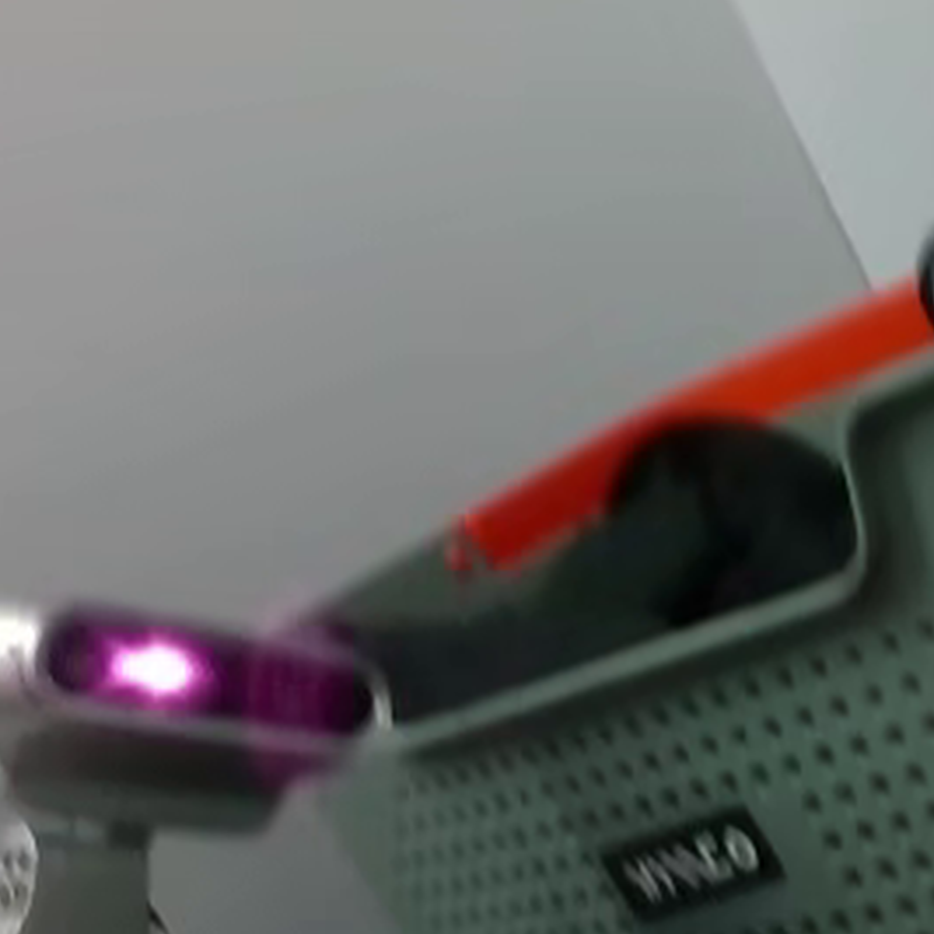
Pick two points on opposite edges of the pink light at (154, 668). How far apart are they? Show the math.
True size ≈ 1.6 cm
Opposite edges: (113, 651), (197, 686)
Size in pixels = √((197 − 113)² + (686 − 651)²) = 91 px
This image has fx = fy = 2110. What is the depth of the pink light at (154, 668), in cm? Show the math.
Distance = focal length × true size ÷ size in pixels = 2110 × 1.6 ÷ 91 = 37.1 cm
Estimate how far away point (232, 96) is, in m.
0.783
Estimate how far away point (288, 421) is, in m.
0.794
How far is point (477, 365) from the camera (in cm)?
82.9
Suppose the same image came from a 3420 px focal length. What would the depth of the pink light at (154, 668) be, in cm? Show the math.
Distance = focal length × true size ÷ size in pixels = 3420 × 1.6 ÷ 91 = 60.1 cm
